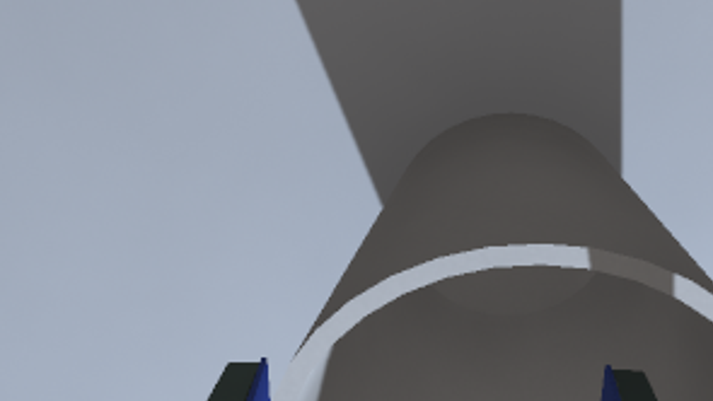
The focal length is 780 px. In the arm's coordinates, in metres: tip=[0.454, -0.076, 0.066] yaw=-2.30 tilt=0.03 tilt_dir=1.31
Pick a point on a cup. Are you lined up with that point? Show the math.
Cup: pixel (508, 382)
Spot straight below the gripper: (446, 230)
Offset right in the image ≈ 0.015 m
Offset up in the image ≈ -0.026 m
Image right, in the arm's axes = (cos(yaw), sin(yaw)) = (cos(-2.30), sin(-2.30)) = (-0.666, -0.746)
Image up, in the arm's axes = (-sin(yaw), cos(yaw)) = (0.746, -0.666)
Move = offset right × image right + offset up × image up = 0.015 × (-0.666, -0.746) + (-0.026) × (0.746, -0.666) = (-0.029, 0.006) m
New position = tip + move = (0.454, -0.076) + (-0.029, 0.006) = (0.425, -0.070) m
Distance to move = √((-0.029)² + 0.006²) = 0.030 m
Lined up (within 0.02 m)? 0.030 ≥ 0.02, so no
